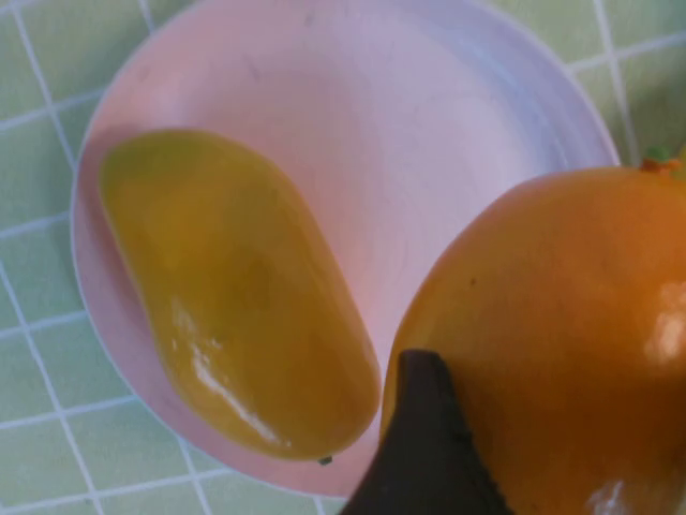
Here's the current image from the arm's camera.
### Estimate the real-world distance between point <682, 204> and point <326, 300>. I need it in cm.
11.2

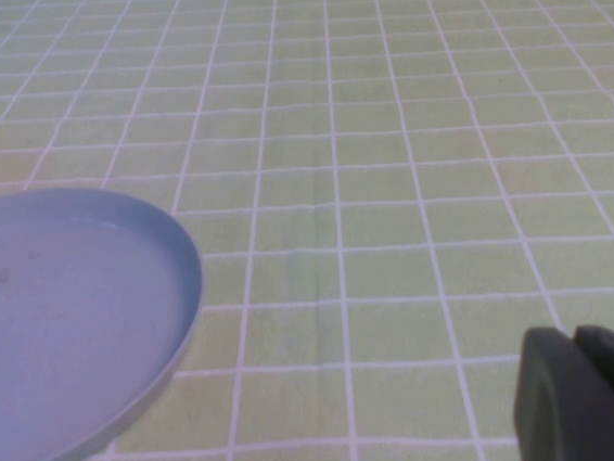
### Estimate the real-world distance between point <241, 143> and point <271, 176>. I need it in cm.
4.4

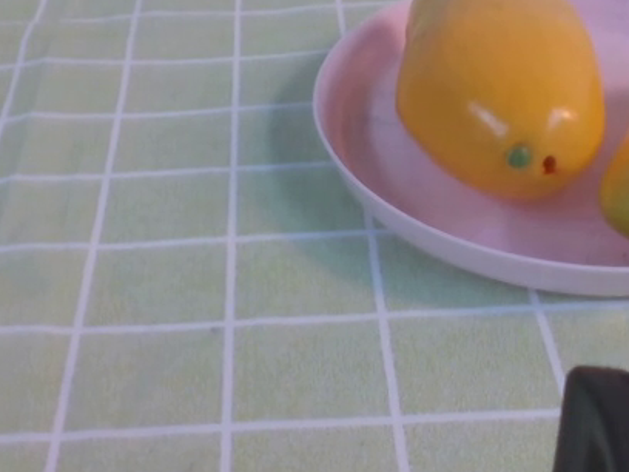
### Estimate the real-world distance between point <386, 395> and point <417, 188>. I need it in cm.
9.3

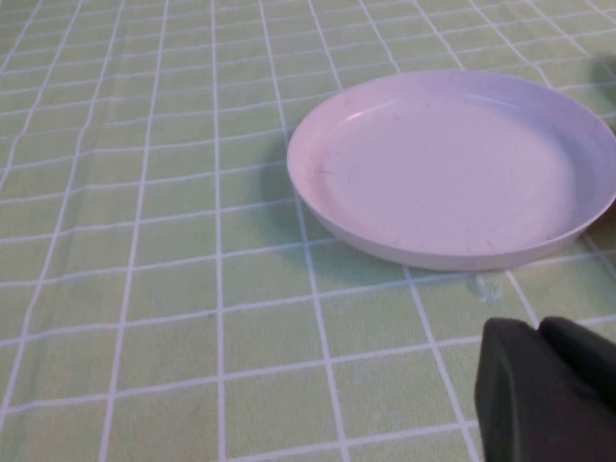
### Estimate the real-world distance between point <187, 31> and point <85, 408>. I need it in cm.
41.1

